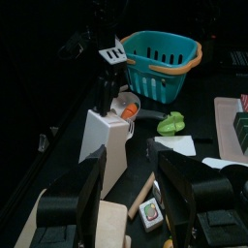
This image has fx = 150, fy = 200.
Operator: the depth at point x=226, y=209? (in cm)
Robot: ~7.1 cm.
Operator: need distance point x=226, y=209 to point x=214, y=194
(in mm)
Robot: ~8 mm.
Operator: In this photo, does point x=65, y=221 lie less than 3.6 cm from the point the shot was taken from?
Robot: No.
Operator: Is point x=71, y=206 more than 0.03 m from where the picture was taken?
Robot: Yes.
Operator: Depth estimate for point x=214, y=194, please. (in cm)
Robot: ~7.1 cm.
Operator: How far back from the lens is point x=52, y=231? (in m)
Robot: ~0.068 m.
